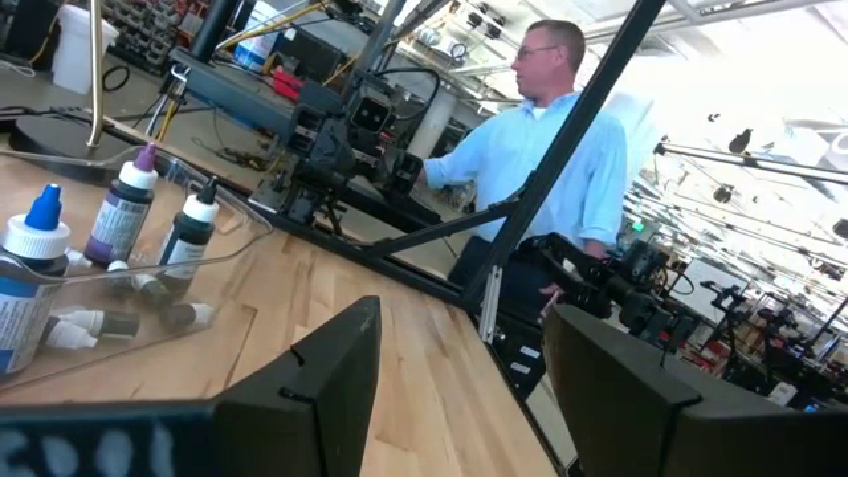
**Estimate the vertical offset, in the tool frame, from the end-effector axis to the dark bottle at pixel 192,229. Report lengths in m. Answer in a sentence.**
The TCP, moving up or down in the end effector's frame to center on the dark bottle at pixel 192,229, needs to go 0.047 metres down.

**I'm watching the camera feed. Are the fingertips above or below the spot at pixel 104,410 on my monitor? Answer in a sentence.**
The fingertips appear above the spot at pixel 104,410 in the image.

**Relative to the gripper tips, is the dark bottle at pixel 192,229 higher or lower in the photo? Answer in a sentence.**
In the photo, the dark bottle at pixel 192,229 appears higher than the gripper tips.

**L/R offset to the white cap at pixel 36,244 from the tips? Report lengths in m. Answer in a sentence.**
The left/right displacement of the white cap at pixel 36,244 relative to the tool tip is 0.206 metres left.

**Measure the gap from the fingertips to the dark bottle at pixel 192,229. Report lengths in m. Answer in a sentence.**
Right now, the dark bottle at pixel 192,229 is 0.290 metres from the gripper tips.

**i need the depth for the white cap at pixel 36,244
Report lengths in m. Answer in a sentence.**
The camera is separated from the white cap at pixel 36,244 by 0.212 metres.

